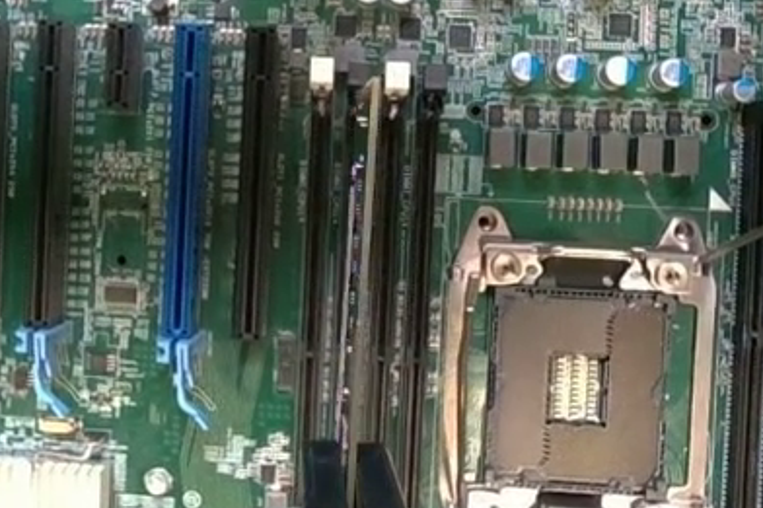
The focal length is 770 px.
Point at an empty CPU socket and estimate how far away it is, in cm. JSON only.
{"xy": [581, 382], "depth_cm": 22.2}
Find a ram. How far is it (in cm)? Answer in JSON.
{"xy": [355, 265], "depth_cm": 22.3}
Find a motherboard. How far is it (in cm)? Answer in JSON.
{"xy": [129, 228], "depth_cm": 23.1}
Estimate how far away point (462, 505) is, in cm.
22.0
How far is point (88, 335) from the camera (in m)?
0.231
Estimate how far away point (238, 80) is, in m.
0.228
